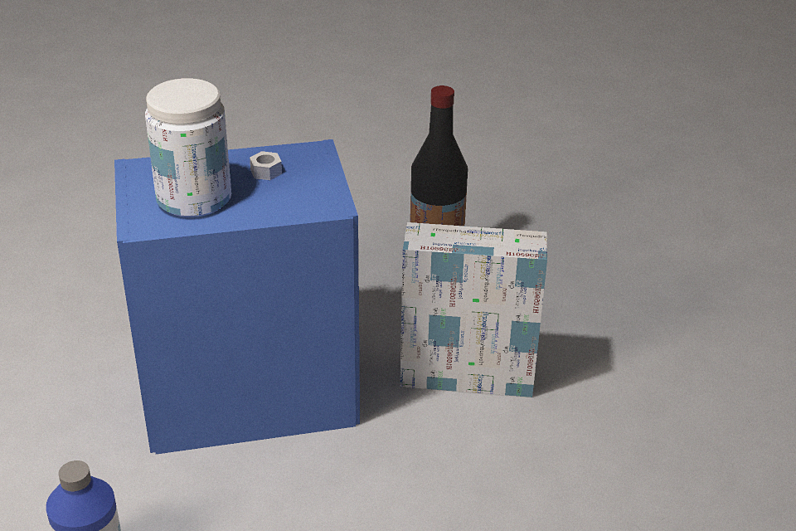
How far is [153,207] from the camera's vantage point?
125.5cm

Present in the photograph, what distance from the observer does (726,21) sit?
239.5cm

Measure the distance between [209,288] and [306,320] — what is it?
120mm

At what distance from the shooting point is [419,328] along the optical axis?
1.42 meters

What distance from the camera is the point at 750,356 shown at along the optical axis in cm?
154.2

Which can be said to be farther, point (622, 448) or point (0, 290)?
point (0, 290)

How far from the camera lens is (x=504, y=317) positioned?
140.0 cm

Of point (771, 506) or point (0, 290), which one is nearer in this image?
point (771, 506)

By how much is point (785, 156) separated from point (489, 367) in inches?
31.74

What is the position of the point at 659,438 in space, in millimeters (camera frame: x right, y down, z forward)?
(318, 210, 1415)

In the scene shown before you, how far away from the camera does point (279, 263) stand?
125.8cm

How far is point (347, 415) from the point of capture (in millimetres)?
1411

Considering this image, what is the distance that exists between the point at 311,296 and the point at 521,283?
0.828ft

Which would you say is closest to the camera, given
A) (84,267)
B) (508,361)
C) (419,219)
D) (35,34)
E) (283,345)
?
(283,345)

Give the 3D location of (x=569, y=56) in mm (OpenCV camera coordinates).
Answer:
(332, -406, 2258)

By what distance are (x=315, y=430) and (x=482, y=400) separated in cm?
21.6

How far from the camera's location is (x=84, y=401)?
1.45 m
